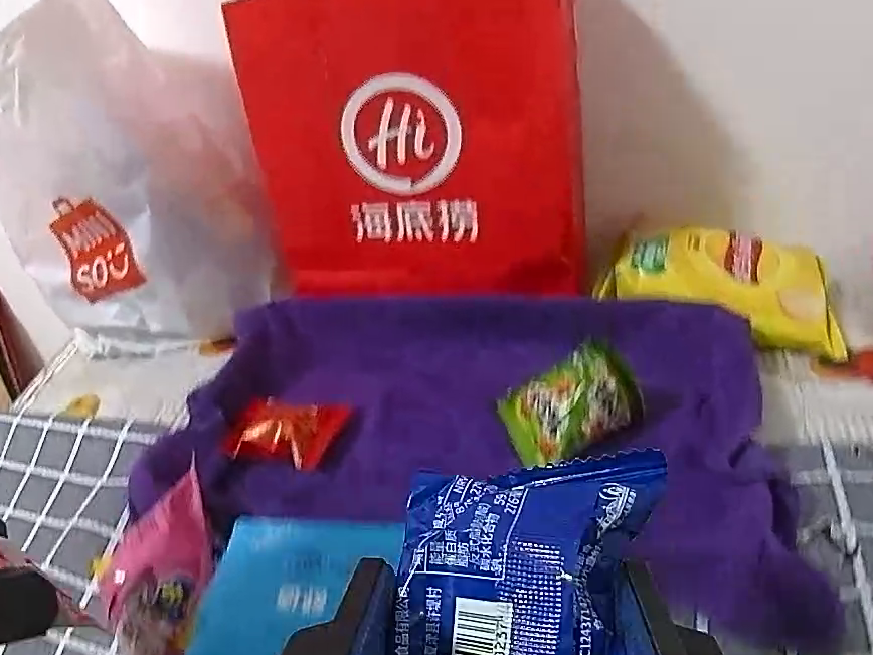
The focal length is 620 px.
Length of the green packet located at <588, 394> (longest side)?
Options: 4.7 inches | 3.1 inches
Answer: 3.1 inches
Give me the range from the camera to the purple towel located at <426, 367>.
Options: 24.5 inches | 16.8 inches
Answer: 16.8 inches
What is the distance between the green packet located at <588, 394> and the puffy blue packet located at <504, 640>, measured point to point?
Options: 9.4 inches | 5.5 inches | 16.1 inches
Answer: 9.4 inches
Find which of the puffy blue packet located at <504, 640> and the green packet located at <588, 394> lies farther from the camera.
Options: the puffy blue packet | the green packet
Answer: the green packet
